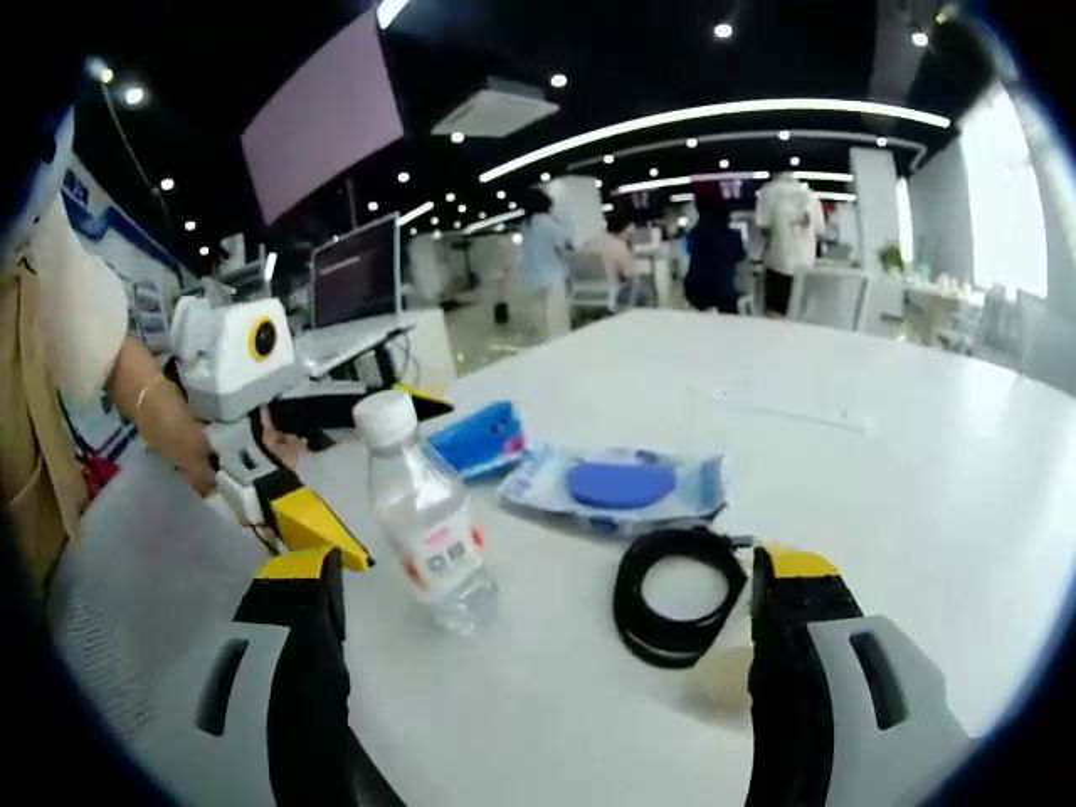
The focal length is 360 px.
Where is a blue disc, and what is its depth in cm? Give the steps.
Position in the image: (611, 486)
Opposite edges: (567, 485), (675, 485)
Apparent size = 675 - 567 = 108 px
True size ≈ 10.4 cm
Depth = focal length × true size / apparent size = 360 × 10.4 / 108 = 34.7 cm
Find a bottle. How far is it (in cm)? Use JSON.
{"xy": [416, 495], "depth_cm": 16.4}
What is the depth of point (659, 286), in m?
3.589
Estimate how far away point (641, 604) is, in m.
0.205
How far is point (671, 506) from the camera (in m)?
0.286
